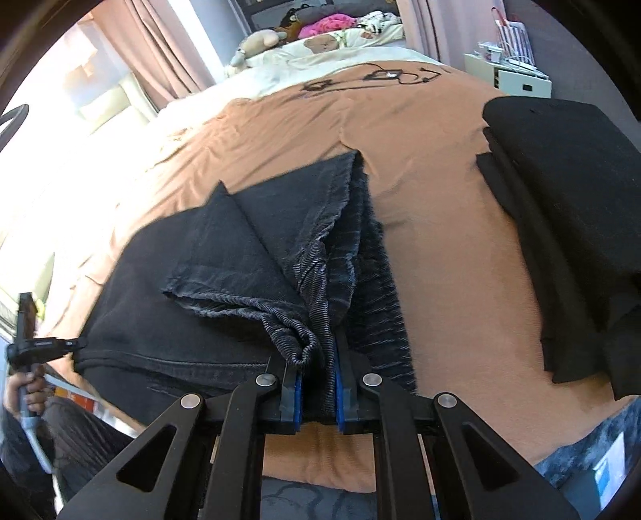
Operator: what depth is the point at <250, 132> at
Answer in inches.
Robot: 24 inches.
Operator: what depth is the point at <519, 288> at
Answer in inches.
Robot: 8 inches.
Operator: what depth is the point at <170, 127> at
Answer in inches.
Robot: 43 inches.
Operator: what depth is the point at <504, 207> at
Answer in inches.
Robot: 10 inches.
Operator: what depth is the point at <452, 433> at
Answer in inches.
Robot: 2 inches.
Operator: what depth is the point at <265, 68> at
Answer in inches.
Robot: 49 inches.
